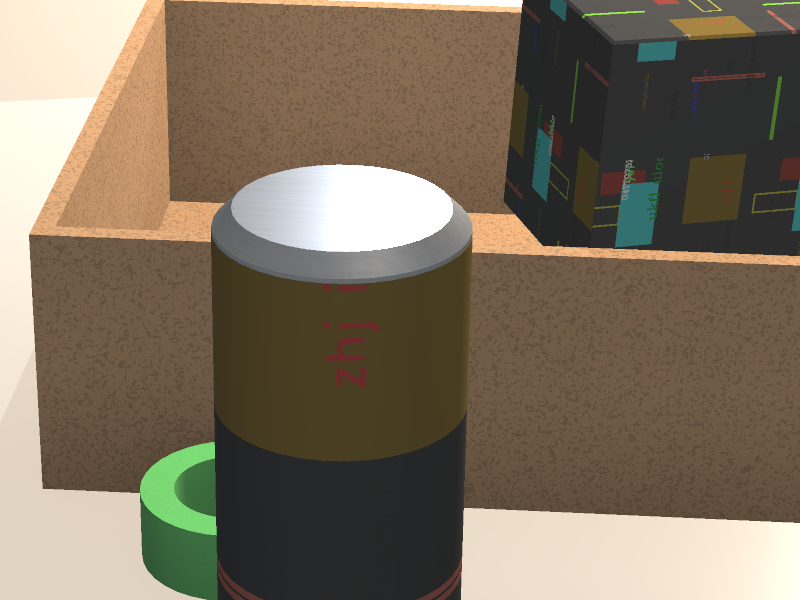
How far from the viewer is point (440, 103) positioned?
2.618 feet

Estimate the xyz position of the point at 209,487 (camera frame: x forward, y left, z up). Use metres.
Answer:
(0.626, 0.050, -0.049)

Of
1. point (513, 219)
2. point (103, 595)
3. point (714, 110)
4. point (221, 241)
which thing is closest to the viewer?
point (221, 241)

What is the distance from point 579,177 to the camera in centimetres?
65.9

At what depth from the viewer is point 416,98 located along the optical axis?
0.798 m

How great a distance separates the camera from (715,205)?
2.179 ft

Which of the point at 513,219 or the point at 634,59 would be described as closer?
the point at 634,59

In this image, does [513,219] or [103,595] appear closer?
[103,595]

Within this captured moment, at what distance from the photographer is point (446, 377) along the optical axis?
0.482 m

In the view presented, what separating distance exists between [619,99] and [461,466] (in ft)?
0.559

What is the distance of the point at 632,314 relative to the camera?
613mm

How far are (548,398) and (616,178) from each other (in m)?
0.067

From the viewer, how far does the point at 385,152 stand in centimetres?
80.7

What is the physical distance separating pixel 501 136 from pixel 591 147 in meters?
0.154

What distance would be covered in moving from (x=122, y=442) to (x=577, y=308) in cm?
12.7

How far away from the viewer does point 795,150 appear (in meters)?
0.665

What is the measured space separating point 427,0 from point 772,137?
393mm

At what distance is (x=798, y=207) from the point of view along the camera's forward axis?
2.211 feet

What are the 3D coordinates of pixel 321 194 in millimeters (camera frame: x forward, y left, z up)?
(488, 16, 22)

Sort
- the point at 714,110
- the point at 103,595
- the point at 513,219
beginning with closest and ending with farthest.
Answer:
the point at 103,595
the point at 714,110
the point at 513,219

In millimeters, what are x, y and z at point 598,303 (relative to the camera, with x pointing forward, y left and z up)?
(612, -51, -1)

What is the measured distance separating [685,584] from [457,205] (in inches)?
6.38
